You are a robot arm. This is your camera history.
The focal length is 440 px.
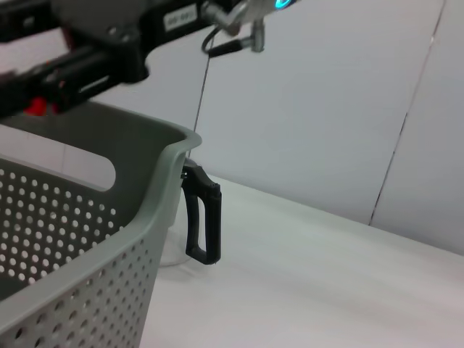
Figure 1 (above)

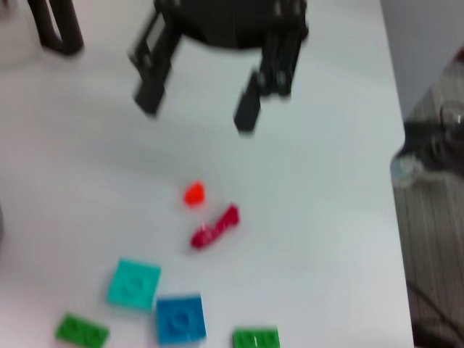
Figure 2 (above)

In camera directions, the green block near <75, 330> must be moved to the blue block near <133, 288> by 1.2 inches to the right, 0.8 inches up and 0.9 inches forward.
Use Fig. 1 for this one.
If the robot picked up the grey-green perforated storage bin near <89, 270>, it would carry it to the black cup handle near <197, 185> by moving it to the right in the frame.
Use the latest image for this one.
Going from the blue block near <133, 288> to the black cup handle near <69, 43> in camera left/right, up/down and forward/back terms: 3.2 inches to the left, 7.9 inches up and 4.3 inches forward.
